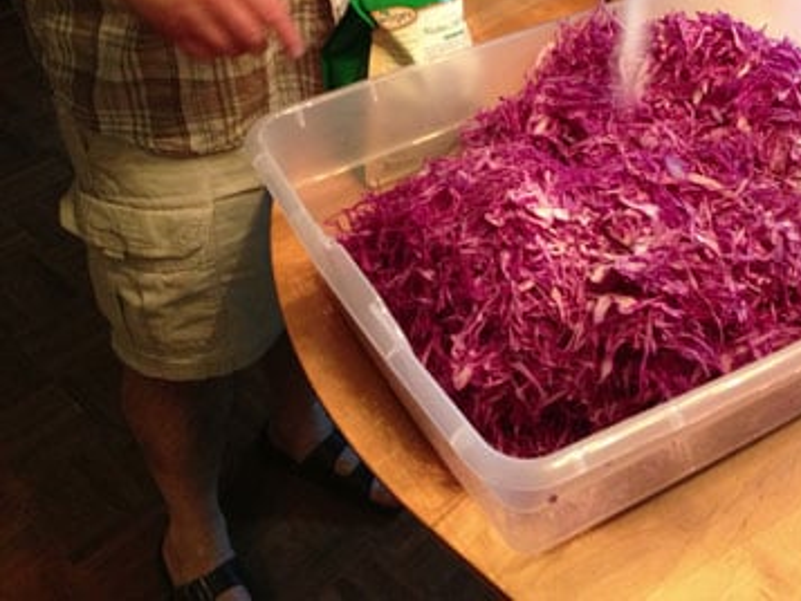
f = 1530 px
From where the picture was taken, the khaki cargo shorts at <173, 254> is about 5.9ft away.
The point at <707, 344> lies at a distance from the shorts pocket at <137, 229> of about 2.4ft.
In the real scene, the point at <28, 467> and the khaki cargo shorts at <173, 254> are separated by 2.4ft, point to point.
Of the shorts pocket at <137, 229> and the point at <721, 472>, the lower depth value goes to the point at <721, 472>.
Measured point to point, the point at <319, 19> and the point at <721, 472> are 2.4ft apart.
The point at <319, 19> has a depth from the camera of 5.8ft.
